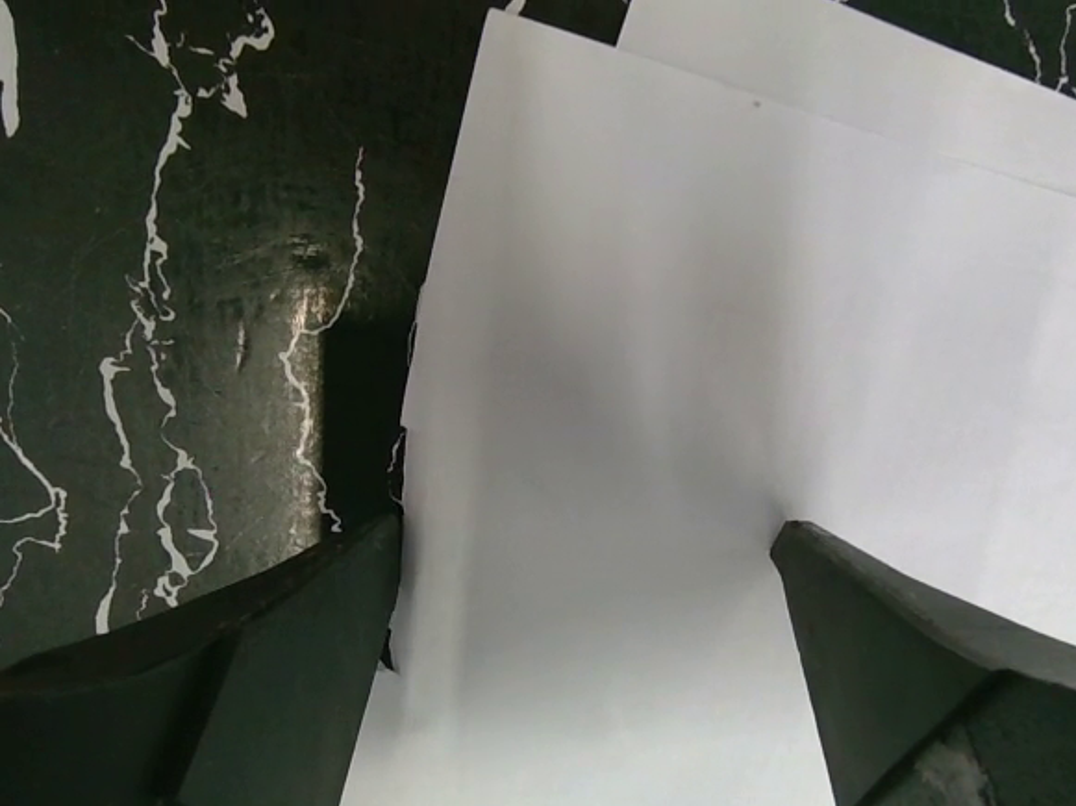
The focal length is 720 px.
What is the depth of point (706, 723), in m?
0.169
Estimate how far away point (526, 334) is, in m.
0.143
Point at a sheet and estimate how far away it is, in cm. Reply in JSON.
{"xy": [817, 56], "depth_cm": 13.8}
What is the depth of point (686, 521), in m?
0.156
